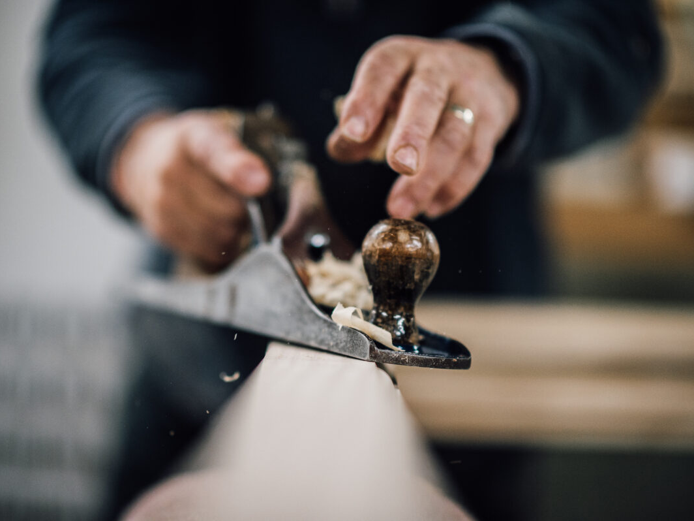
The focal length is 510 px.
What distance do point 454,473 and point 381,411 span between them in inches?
5.7

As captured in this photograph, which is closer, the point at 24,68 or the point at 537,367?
the point at 537,367

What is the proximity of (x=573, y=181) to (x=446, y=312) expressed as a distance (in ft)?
2.55

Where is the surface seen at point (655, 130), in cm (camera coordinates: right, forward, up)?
(88, 148, 37)

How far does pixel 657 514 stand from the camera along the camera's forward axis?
3.69ft

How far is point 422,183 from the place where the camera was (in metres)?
0.28

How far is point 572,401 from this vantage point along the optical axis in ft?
3.43

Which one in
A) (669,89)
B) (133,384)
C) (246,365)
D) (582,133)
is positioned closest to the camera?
(246,365)

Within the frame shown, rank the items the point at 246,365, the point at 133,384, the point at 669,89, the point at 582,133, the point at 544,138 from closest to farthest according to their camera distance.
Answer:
the point at 246,365 → the point at 544,138 → the point at 582,133 → the point at 133,384 → the point at 669,89

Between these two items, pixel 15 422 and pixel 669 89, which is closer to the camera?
pixel 15 422

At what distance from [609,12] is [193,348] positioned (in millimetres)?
588

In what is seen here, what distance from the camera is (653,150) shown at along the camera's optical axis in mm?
1488

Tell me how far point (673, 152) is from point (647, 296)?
424 mm

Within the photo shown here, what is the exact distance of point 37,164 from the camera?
158cm

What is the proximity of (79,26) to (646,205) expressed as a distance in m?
1.43

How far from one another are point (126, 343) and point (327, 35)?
0.91 m

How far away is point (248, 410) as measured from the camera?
27cm

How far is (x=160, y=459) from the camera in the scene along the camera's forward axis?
44cm

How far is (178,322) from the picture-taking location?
605 mm

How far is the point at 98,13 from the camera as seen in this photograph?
0.86 metres

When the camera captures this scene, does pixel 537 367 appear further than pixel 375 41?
Yes

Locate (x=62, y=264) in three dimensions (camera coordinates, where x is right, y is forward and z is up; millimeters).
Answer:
(-878, 1558, -11)

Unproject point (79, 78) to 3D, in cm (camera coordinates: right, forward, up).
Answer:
(-41, 78, 28)
